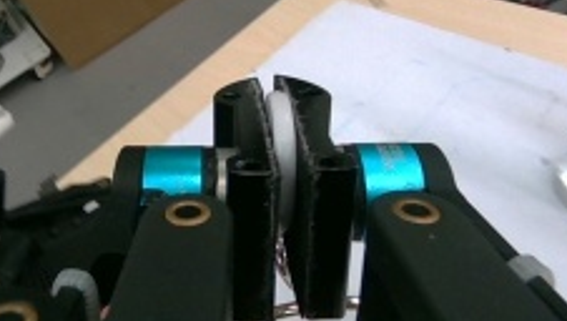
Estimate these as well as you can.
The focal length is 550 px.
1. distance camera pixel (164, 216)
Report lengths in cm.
About 6.9 centimetres.
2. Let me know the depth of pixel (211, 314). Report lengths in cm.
About 5.5 centimetres.
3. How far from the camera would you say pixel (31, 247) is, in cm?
About 21.6 centimetres.
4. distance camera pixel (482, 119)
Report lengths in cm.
About 44.5 centimetres.
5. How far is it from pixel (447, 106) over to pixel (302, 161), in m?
About 0.397 metres.
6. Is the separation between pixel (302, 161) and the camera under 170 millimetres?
Yes.
